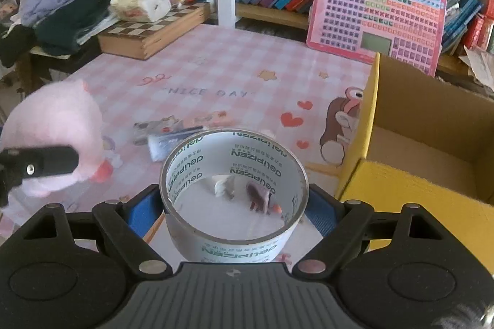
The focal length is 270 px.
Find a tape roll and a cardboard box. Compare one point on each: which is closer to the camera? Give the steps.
Tape roll: at (233, 151), depth: about 16.6 cm
Cardboard box: at (431, 143), depth: about 33.1 cm
Comparison: 16.6 < 33.1
Closer to the camera: tape roll
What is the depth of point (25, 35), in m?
0.590
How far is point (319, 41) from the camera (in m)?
0.562
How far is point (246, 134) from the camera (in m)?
0.159
